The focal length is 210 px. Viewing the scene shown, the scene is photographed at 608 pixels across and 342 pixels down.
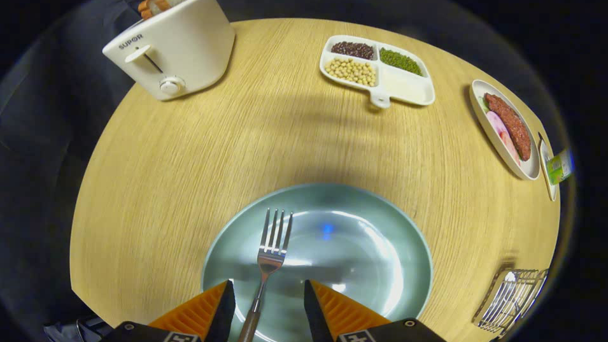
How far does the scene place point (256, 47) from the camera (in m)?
0.304

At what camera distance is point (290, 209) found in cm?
18.1

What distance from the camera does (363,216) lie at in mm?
179

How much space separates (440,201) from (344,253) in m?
0.127

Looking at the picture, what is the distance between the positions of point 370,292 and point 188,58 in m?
0.351

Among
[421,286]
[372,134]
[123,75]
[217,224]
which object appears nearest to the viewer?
[421,286]

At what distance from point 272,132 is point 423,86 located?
227mm

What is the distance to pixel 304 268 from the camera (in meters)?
0.168

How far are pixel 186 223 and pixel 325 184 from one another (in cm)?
15.3

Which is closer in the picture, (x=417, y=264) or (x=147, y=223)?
(x=417, y=264)

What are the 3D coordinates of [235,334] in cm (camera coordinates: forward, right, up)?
(12.5, -5.6, -17.0)

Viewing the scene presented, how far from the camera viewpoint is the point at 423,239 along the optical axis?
149 millimetres

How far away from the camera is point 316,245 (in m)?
0.175

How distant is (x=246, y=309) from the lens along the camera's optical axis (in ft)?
0.491

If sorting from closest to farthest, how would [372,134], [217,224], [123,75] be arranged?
[217,224] < [372,134] < [123,75]

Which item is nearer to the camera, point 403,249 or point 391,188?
point 403,249

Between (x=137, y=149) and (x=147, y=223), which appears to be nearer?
(x=147, y=223)

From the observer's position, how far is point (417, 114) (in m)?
0.233

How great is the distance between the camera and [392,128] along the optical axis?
22.5 centimetres

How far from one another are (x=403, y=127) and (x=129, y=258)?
15.41 inches

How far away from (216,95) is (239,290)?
279 millimetres

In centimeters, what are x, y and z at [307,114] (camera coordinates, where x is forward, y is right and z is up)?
(23.8, 0.6, 7.6)

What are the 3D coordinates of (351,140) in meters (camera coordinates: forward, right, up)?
(0.222, 0.052, 0.039)
